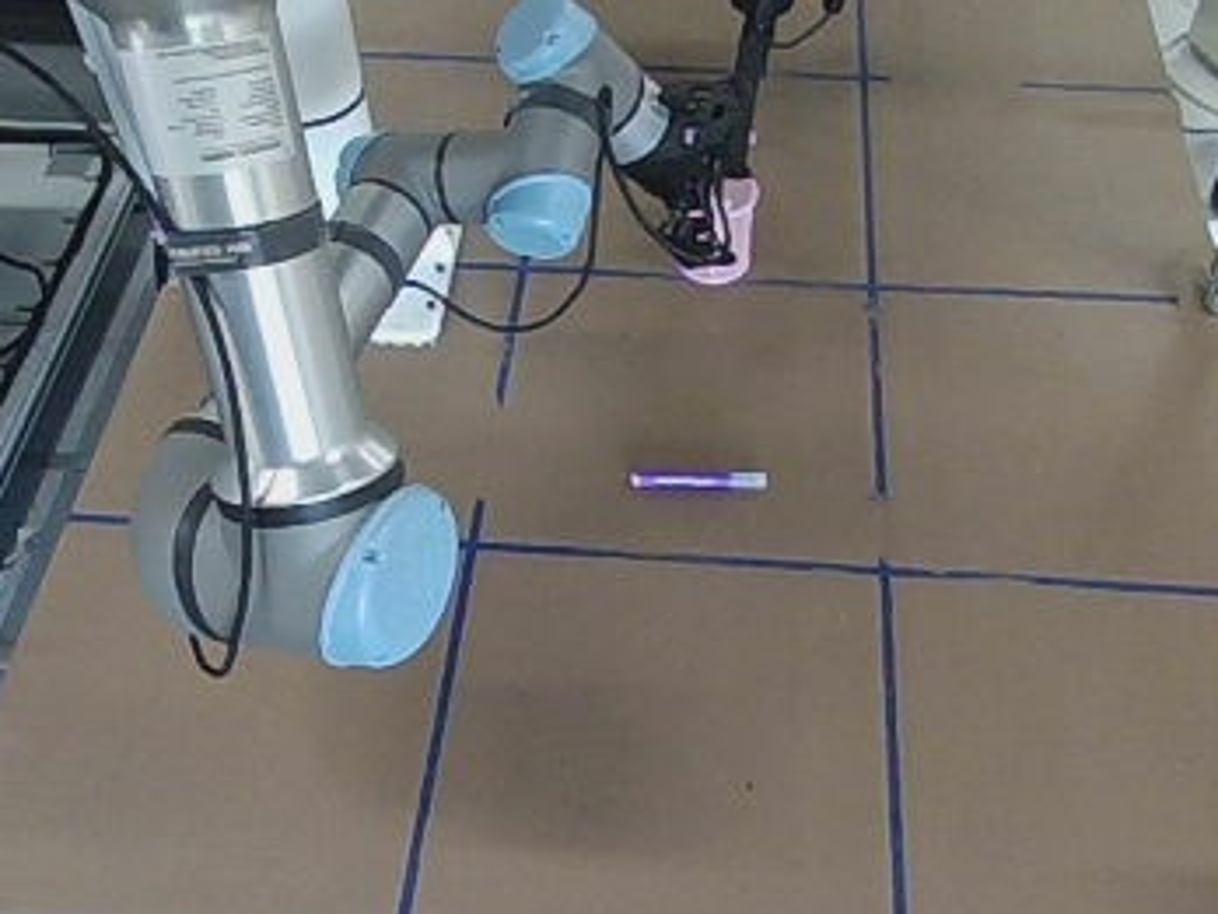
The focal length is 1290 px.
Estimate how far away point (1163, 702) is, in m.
1.154
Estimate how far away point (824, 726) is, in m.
1.139
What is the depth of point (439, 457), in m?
1.315
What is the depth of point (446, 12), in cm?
177.7
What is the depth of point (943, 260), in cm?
150.0
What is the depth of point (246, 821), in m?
1.089
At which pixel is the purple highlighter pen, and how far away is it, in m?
(649, 478), 1.290 m
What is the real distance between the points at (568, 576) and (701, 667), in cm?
15.9
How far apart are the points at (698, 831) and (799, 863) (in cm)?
8.8
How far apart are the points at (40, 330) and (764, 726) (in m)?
1.905
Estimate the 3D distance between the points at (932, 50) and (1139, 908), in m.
1.197
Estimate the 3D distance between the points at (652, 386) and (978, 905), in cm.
62.9
